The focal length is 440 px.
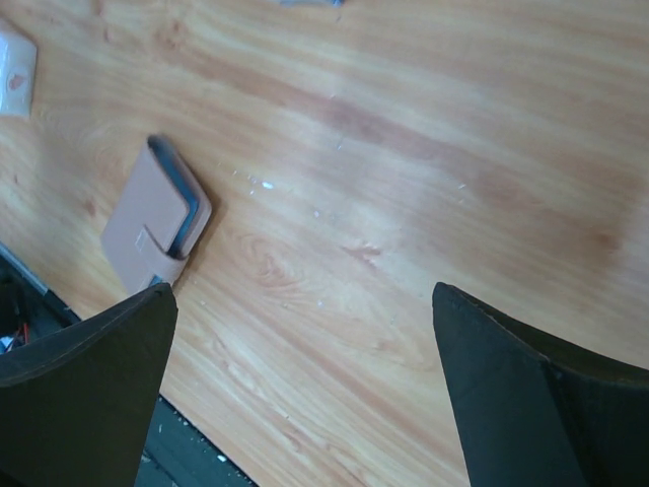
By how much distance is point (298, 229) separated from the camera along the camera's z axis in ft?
0.850

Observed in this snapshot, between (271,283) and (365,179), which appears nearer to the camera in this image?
(365,179)

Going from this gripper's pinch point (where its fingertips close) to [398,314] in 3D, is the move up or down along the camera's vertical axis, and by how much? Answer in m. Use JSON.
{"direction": "down", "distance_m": 0.021}

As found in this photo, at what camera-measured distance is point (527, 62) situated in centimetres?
18.4

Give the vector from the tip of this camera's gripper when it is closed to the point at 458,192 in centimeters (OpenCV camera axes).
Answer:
(7.6, -4.1, 5.9)

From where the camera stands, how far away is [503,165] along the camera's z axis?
0.642ft

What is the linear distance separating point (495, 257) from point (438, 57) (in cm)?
9.6

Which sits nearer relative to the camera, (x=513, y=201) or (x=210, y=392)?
(x=513, y=201)

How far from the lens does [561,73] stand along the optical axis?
17.9cm

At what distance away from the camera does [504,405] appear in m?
0.096

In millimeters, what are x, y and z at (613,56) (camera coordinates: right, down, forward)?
(110, -71, 169)

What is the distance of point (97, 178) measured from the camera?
1.164ft

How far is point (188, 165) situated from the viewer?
0.975 feet

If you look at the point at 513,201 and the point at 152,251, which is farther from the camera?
the point at 152,251

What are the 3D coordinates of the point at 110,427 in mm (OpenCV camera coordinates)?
(-49, 42, 97)

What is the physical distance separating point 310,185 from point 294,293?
68mm

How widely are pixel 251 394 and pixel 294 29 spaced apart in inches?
9.29

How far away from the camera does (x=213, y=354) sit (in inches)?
12.52

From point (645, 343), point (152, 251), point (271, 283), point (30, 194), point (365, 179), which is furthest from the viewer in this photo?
point (30, 194)

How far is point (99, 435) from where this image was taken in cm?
9.2

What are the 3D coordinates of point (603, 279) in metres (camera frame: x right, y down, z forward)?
(0.115, 0.015, 0.184)

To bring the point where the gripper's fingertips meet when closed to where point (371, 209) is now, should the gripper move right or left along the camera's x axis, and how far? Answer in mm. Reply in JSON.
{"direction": "right", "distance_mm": 38}

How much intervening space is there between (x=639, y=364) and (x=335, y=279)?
144 millimetres

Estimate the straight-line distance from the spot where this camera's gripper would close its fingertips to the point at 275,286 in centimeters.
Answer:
12.9

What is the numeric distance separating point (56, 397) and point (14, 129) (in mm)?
446

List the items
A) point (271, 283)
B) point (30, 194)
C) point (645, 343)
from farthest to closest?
1. point (30, 194)
2. point (271, 283)
3. point (645, 343)

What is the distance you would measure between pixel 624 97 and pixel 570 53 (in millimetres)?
27
